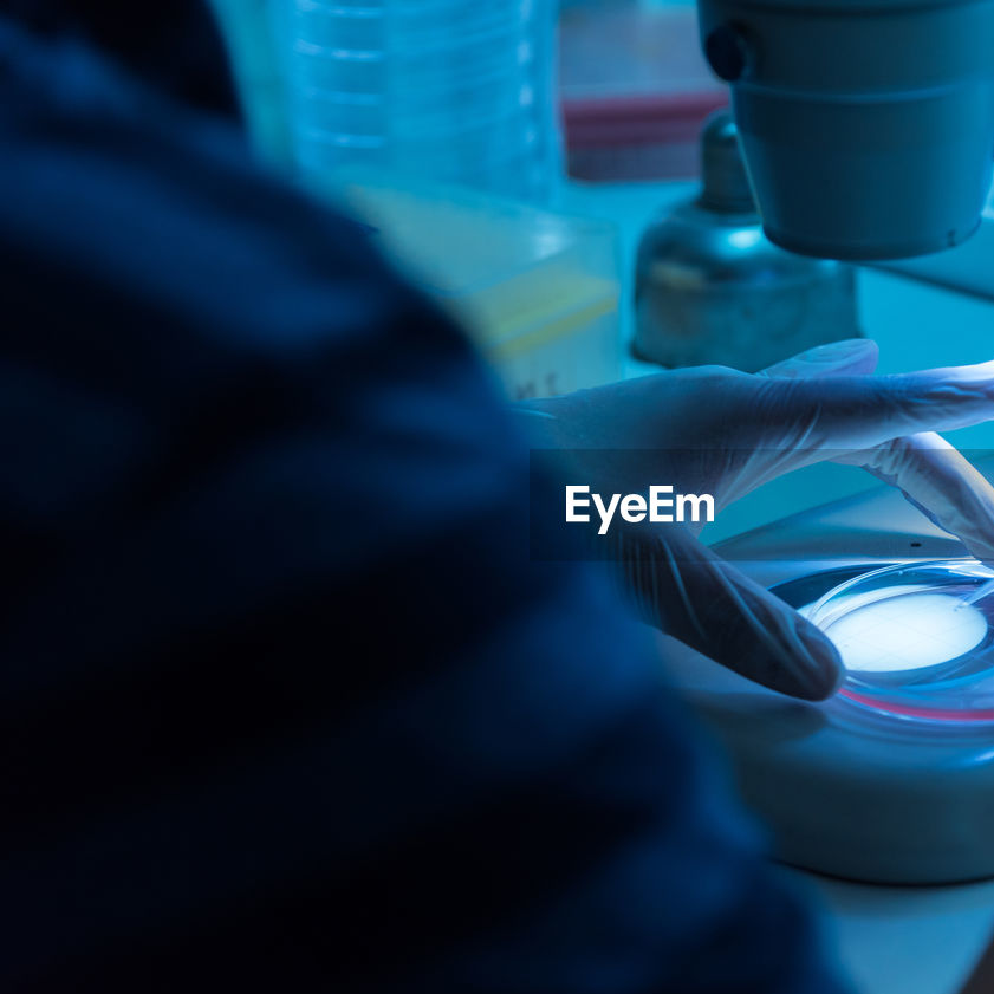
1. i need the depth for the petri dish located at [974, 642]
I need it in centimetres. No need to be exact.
In camera coordinates, the petri dish located at [974, 642] has a depth of 59 centimetres.
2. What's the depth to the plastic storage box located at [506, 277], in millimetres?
The plastic storage box located at [506, 277] has a depth from the camera of 778 millimetres.
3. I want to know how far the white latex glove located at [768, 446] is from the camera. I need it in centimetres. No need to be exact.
Relative to the camera, the white latex glove located at [768, 446] sits at a depth of 63 centimetres.
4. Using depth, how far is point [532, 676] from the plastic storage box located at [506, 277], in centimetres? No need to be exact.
A string stretched from point [532, 676] to the plastic storage box located at [506, 277] would measure 44 centimetres.
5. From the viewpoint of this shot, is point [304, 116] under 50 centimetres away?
No
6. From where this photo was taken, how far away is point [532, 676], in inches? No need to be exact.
Point [532, 676] lies at roughly 14 inches from the camera.
